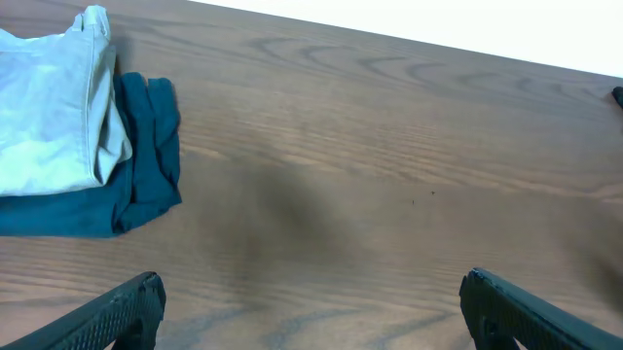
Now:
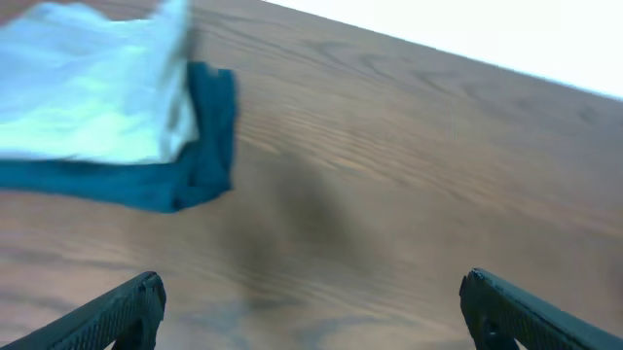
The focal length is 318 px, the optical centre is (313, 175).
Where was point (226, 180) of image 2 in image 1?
[174, 194]
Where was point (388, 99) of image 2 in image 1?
[333, 90]
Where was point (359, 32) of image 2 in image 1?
[298, 25]
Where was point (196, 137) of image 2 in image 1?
[129, 154]
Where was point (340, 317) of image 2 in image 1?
[304, 315]
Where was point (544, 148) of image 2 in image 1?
[487, 119]
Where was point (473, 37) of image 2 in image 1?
[409, 19]
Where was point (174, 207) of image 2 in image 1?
[116, 230]
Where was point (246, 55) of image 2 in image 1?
[182, 61]
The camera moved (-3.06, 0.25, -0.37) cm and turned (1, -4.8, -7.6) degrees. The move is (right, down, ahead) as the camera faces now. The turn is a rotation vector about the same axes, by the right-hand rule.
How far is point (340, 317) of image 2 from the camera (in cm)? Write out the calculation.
In image 1: (304, 315)
Lens distortion: small
Without the rotation = (304, 315) rotated by (-1, 4.8, 7.6) degrees = (312, 321)
Disparity in x = 312 − 340 = -28 px
Pixels from centre = 312 − 313 = -1 px
Depth = (focal length × move right − pixels from centre × move ahead) / disparity = (318 × (-3.06) − (-1) × (-0.37)) / (-28) = (-973.08 − 0.37) / (-28) = -973.45 / (-28) = 34.8 cm
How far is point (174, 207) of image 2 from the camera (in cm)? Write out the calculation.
In image 1: (116, 230)
Lens distortion: small
Without the rotation = (116, 230) rotated by (-1, 4.8, 7.6) degrees = (145, 209)
Disparity in x = 145 − 174 = -29 px
Pixels from centre = 145 − 313 = -168 px
Depth = (focal length × move right − pixels from centre × move ahead) / disparity = (318 × (-3.06) − (-168) × (-0.37)) / (-29) = (-973.08 − 62.16) / (-29) = -1035.24 / (-29) = 35.7 cm
